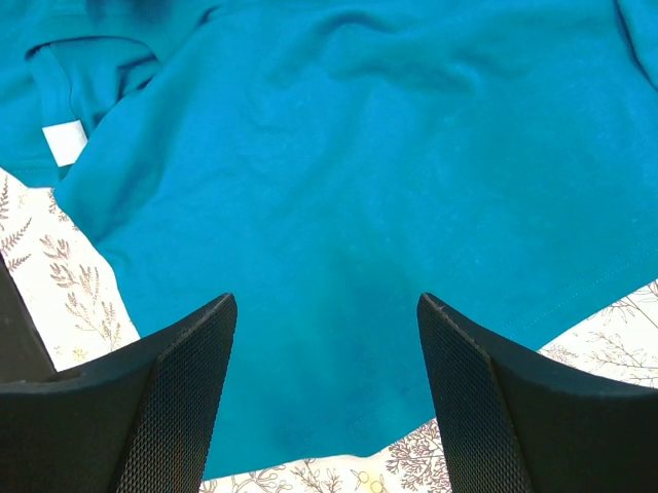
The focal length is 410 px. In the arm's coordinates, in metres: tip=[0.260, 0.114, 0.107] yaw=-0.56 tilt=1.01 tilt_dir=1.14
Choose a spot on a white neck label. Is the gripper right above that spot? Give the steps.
White neck label: pixel (65, 141)
Going straight down, the gripper lands at: (360, 303)
Error right in the image ≈ -0.198 m
Error up in the image ≈ 0.108 m
Image right, in the arm's axes = (cos(yaw), sin(yaw)) = (cos(-0.56), sin(-0.56)) = (0.847, -0.531)
Image up, in the arm's axes = (-sin(yaw), cos(yaw)) = (0.531, 0.847)
Move = error right · image right + error up · image up = -0.198 · (0.847, -0.531) + 0.108 · (0.531, 0.847) = (-0.110, 0.197) m
New position = tip + move = (0.260, 0.114) + (-0.110, 0.197) = (0.150, 0.311) m
Distance to move = √((-0.110)² + 0.197²) = 0.226 m
Lined up (within 0.02 m)? 0.226 ≥ 0.02, so no
